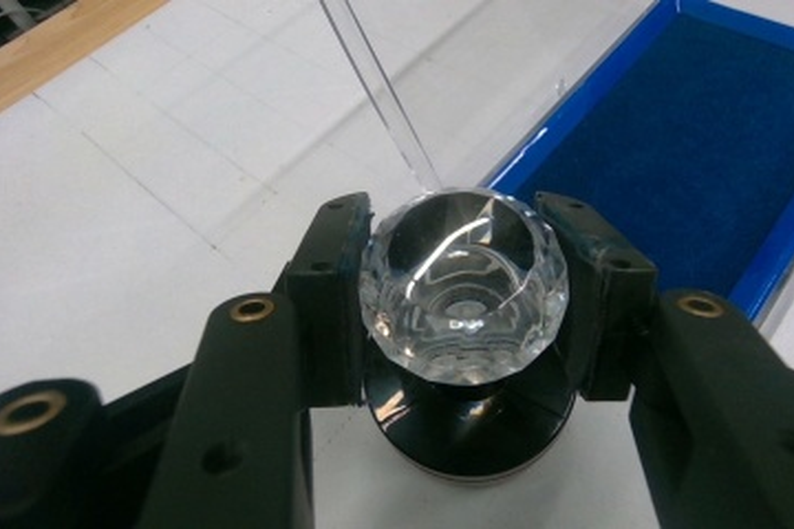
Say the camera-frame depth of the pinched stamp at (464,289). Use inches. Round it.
4 inches.

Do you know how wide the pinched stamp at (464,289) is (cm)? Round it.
4 centimeters.

